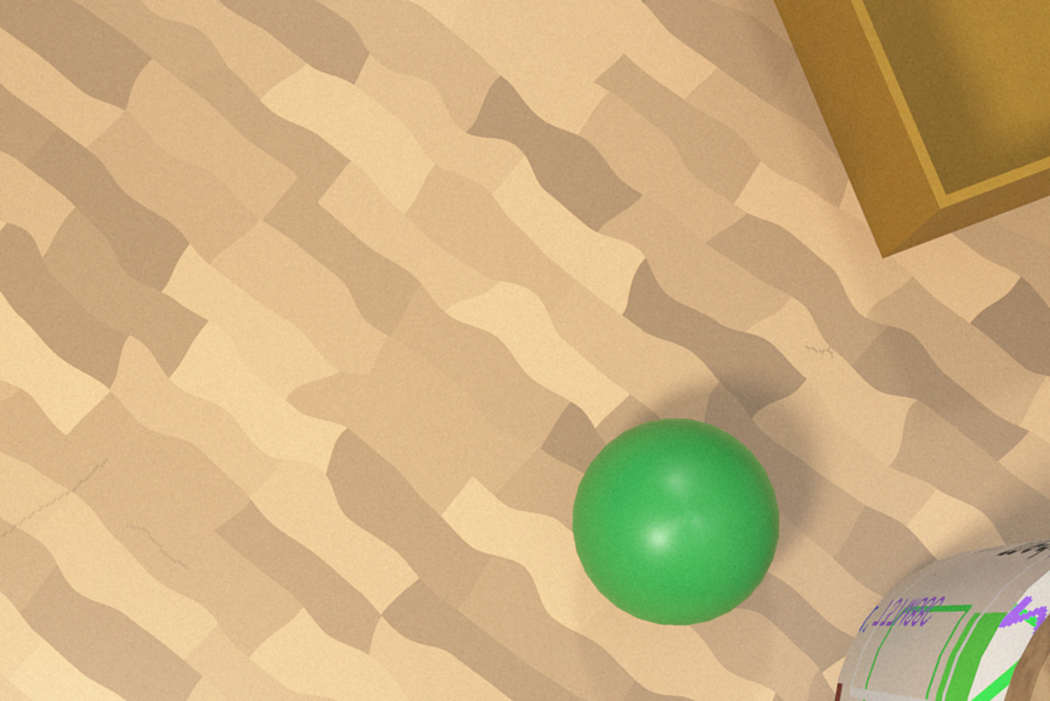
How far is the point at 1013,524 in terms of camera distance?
0.350m

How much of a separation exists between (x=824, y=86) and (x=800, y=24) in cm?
1.4

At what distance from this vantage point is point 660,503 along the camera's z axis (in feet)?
1.011

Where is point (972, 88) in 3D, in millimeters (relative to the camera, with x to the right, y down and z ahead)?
(95, -56, 361)

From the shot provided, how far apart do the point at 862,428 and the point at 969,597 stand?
0.076 m

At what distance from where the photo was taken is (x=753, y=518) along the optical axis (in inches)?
12.30

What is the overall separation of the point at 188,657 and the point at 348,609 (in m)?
0.033

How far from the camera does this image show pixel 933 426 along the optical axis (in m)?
0.352

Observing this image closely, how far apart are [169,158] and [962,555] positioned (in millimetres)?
181

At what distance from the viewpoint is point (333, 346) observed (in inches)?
13.79

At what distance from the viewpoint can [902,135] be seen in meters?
0.319

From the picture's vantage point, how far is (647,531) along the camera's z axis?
1.012 feet

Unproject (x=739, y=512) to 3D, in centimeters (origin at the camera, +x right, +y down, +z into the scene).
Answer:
(3.9, 3.0, 31.0)

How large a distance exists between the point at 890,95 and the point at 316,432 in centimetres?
13.2

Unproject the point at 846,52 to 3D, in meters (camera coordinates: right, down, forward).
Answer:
(0.063, -0.058, 0.332)

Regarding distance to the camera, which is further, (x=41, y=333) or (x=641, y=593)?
(x=41, y=333)

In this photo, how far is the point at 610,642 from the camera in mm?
343

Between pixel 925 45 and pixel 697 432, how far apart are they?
0.106 metres

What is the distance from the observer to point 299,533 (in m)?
0.344

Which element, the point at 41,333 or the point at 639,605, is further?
the point at 41,333
